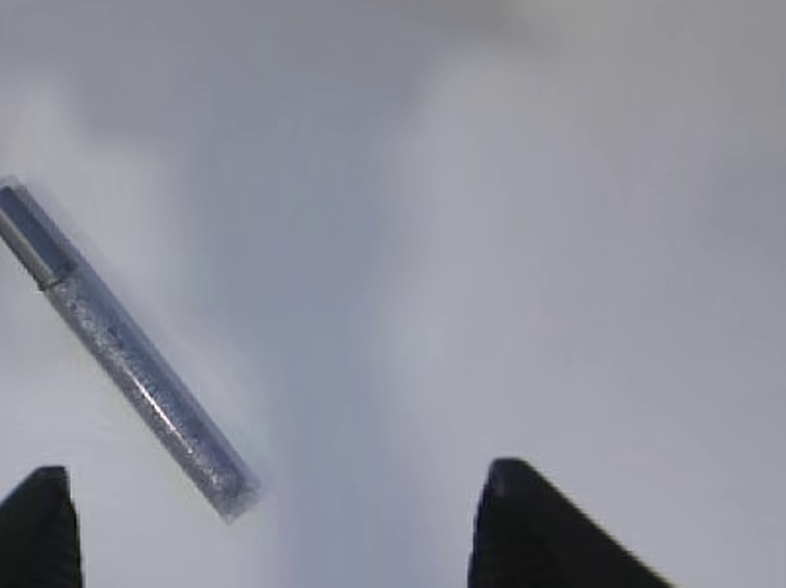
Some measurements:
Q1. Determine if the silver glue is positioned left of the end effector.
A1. Yes

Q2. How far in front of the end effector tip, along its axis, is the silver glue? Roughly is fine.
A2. About 168 millimetres

